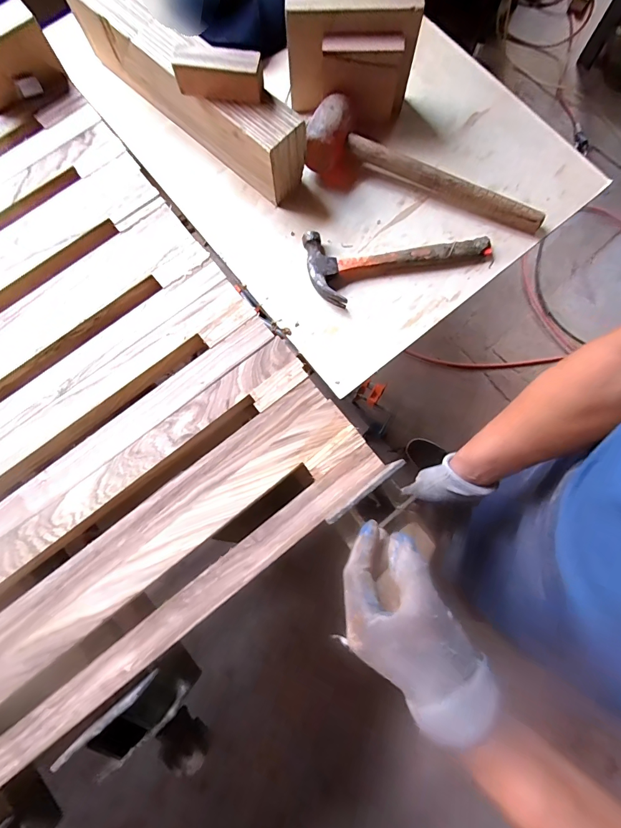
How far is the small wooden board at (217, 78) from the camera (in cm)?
52.9
